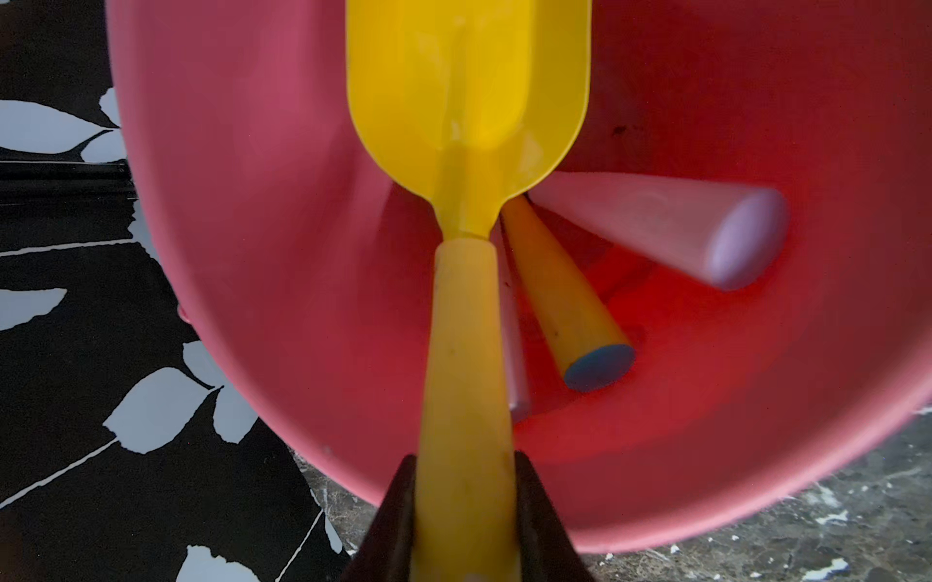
Which direction and how far sideways to align the fingertips with the yellow hand trowel at 467,75, in centimetres?
Answer: 0.3cm to the right.
For the yellow hand trowel at 467,75, give the up-or-down offset from the gripper's boresight in the wrist image.
(A) 9.6cm up
(B) 9.6cm down
Answer: A
Looking at this photo, what's the depth of the yellow hand trowel at 467,75?
(A) 32.1cm
(B) 17.8cm
(C) 9.9cm
(D) 57.7cm
Answer: C
